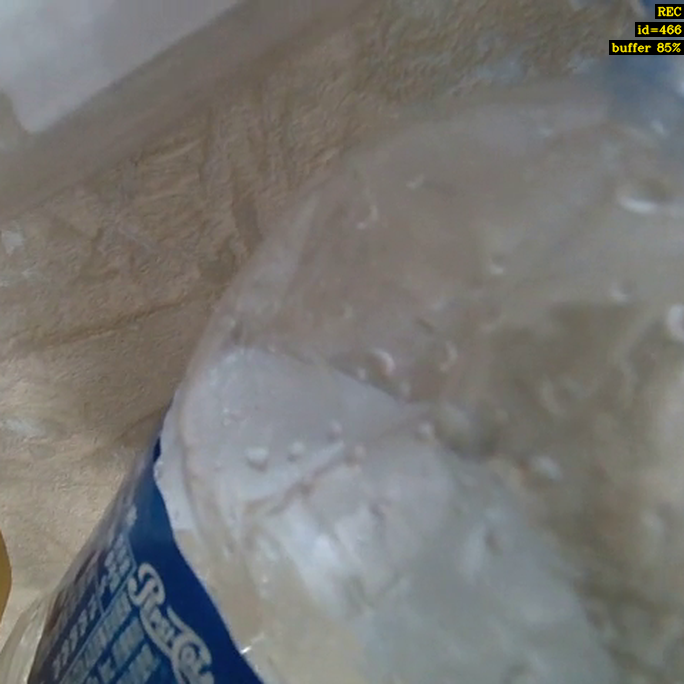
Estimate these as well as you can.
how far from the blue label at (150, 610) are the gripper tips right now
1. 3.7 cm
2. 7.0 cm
1.
